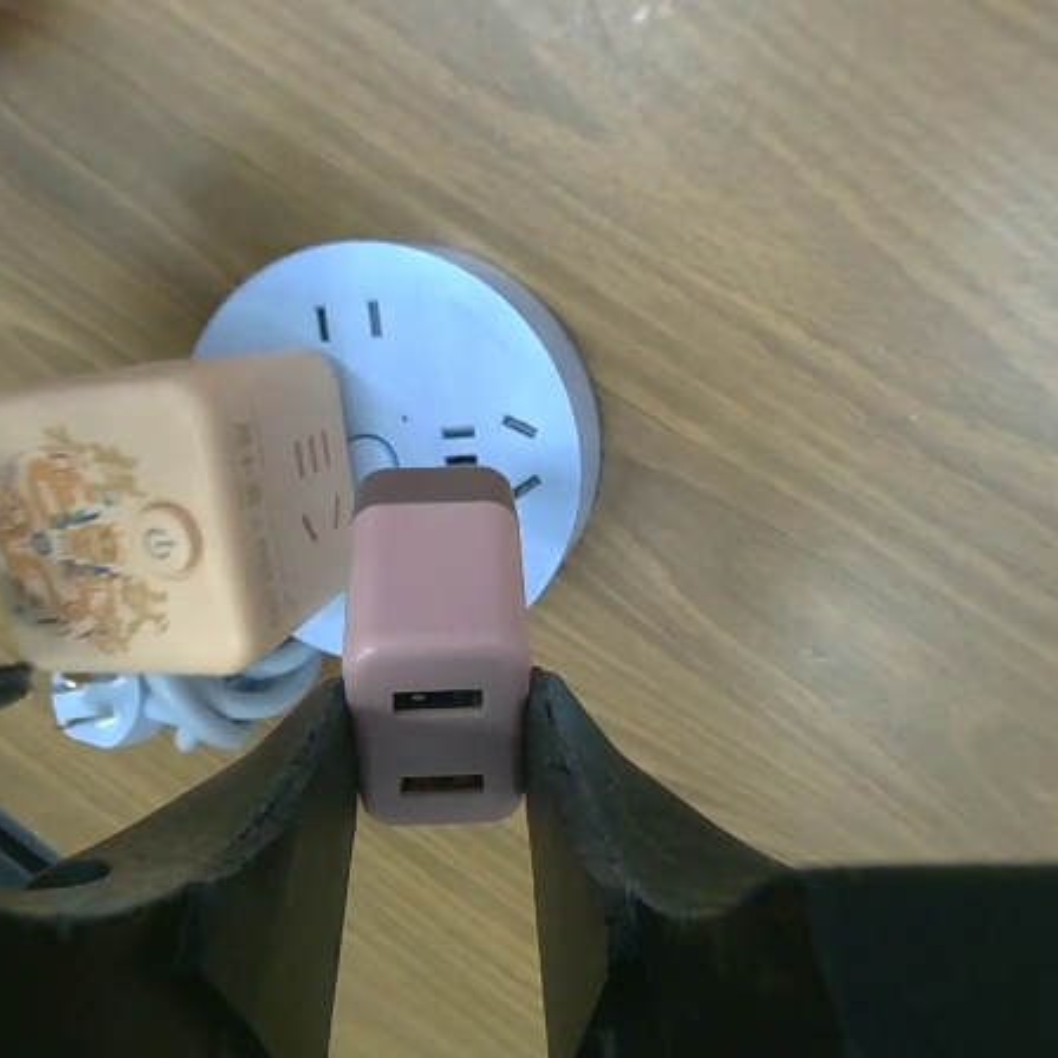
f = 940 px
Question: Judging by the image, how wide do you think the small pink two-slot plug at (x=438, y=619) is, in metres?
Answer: Roughly 0.025 m

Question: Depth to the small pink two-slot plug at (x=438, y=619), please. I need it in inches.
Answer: Roughly 5.0 in

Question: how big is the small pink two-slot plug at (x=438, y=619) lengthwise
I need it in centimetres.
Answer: Roughly 5.6 cm

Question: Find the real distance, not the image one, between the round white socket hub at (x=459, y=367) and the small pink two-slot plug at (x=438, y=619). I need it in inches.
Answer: Roughly 3.7 in

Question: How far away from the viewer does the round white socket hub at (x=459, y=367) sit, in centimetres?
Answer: Roughly 20.5 cm

